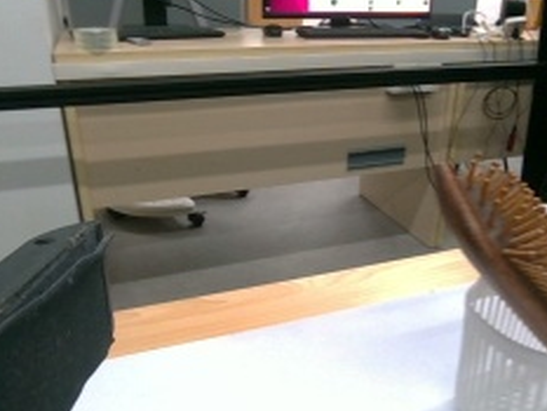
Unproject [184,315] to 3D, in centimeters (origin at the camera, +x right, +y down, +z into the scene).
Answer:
(-8.5, 10.6, 49.2)

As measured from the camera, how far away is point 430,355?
0.405 m

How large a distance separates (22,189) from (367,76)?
2.925 feet

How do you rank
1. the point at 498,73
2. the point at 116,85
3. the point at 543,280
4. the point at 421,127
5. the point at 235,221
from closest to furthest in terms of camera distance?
the point at 543,280, the point at 116,85, the point at 498,73, the point at 421,127, the point at 235,221

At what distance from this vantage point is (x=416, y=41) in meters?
1.556

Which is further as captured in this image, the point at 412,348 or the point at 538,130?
the point at 538,130

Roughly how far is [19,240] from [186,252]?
0.586 meters

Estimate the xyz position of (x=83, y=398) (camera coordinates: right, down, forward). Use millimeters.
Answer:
(-136, 138, 368)

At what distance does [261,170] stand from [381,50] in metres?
0.494

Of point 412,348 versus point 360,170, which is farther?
point 360,170

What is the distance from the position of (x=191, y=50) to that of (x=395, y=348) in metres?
1.095

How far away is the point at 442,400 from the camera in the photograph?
361 millimetres

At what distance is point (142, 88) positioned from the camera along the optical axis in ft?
3.383

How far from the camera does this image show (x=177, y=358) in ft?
1.340

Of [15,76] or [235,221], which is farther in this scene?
[235,221]

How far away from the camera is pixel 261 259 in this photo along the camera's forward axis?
5.803ft

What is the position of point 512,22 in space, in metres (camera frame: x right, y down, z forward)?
(0.786, -0.601, 1.637)

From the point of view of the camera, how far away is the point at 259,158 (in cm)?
151.9

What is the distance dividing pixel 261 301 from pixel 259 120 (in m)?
1.012

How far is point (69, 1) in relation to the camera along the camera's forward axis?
1.916 m

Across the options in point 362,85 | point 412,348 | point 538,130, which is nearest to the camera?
point 412,348

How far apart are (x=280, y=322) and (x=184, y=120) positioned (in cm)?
101.4

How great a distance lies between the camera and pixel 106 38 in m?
1.266
